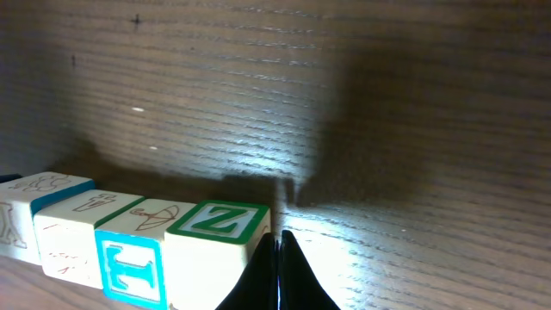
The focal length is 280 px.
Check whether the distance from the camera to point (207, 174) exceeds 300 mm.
no

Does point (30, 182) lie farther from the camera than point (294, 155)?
yes

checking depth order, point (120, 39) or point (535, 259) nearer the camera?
point (535, 259)

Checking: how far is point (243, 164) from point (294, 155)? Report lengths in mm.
22 mm

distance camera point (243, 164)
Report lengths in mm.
113 mm

